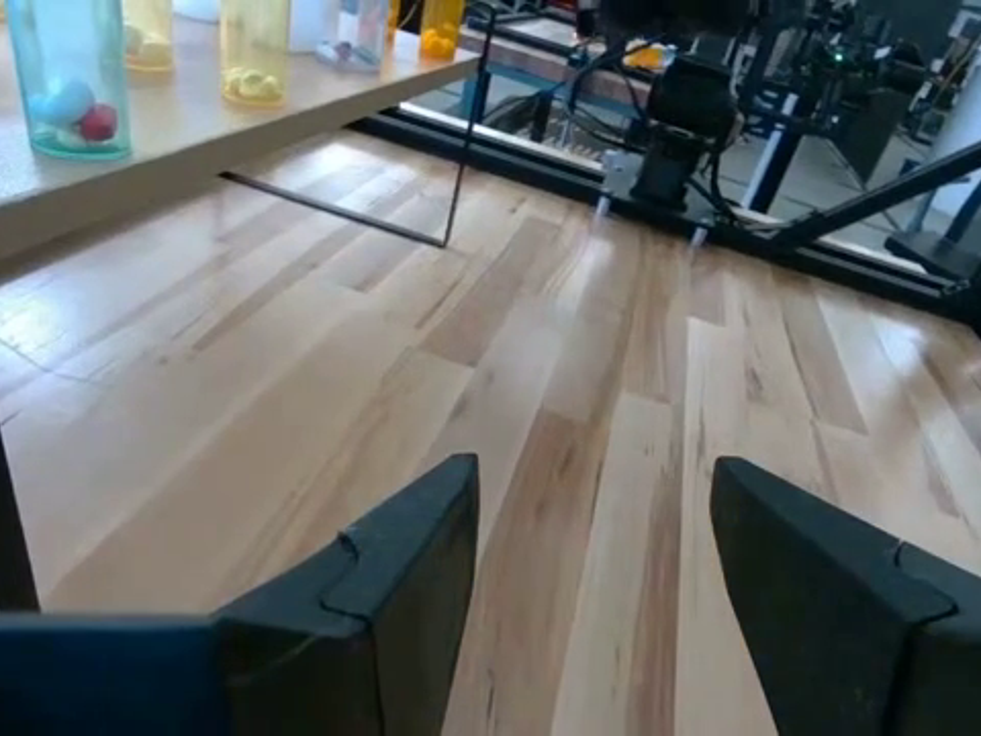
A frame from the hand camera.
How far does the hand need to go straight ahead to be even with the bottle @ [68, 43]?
8.2 centimetres

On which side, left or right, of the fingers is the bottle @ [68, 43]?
Left

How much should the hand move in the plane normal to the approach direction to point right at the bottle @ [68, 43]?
12.9 centimetres left, 7.7 centimetres up

